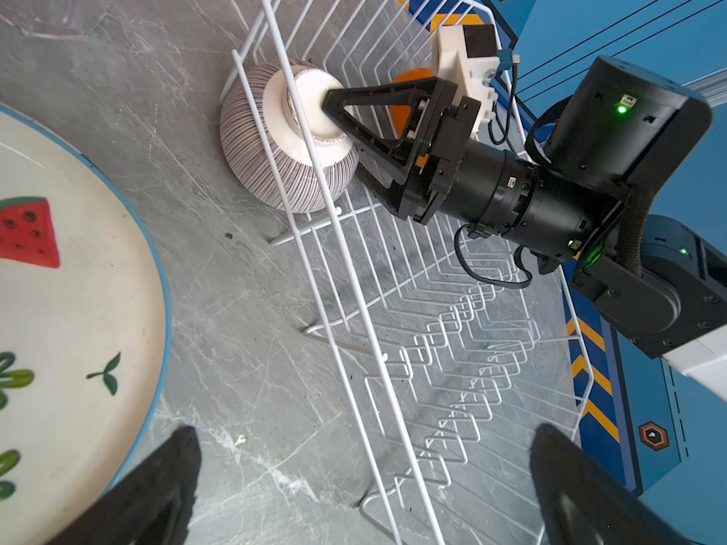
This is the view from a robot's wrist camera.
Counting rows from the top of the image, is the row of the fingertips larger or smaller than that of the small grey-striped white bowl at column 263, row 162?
Larger.
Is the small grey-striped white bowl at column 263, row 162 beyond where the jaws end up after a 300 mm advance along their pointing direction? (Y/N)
N.
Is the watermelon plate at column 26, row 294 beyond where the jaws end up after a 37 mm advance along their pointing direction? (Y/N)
Y.
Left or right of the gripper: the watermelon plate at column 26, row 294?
Left.
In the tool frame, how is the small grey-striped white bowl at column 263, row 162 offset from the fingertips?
Left by 7.3 cm, up by 3.0 cm and forward by 18.6 cm.
